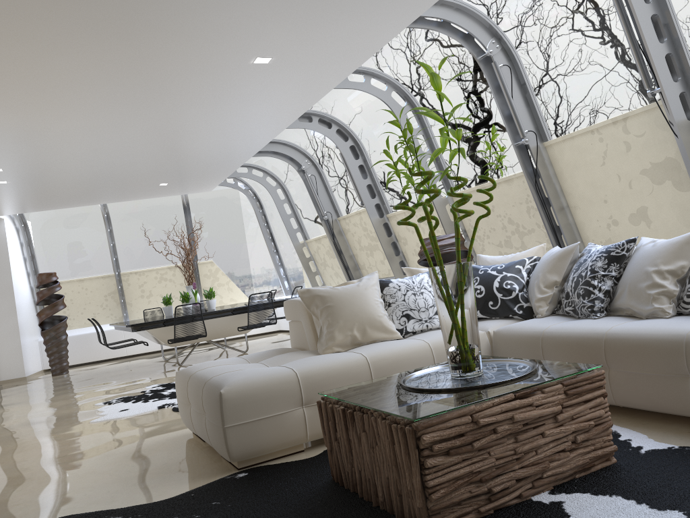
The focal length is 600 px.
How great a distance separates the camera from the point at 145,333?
8.91 meters

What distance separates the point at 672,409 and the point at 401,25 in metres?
3.46

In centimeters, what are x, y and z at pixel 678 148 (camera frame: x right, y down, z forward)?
(256, -85, 459)

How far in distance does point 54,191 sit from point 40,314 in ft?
8.52

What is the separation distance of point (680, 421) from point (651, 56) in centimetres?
262

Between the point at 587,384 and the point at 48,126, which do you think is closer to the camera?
the point at 587,384

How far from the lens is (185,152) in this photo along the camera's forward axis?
790 centimetres

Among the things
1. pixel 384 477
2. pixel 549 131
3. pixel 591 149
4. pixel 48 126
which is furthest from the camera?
pixel 48 126

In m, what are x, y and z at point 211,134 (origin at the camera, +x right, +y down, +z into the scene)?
(-1.61, -1.51, 7.24)

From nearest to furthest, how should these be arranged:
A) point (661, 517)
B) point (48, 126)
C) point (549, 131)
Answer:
point (661, 517)
point (549, 131)
point (48, 126)

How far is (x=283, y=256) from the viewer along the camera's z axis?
12752mm

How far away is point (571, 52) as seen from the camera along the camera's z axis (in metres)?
5.09

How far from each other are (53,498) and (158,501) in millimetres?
783

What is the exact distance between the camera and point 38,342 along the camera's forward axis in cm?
1159

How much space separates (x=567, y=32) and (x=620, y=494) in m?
4.06

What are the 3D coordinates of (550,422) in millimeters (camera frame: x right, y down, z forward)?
(820, 651, 2380)

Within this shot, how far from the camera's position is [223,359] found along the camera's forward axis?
435 centimetres

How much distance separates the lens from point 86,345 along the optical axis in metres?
11.8

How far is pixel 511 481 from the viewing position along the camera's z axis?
2256mm

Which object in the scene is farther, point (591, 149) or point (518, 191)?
point (518, 191)

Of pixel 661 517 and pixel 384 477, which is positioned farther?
pixel 384 477

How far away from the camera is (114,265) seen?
12.0 m

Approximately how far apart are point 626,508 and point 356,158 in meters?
6.86
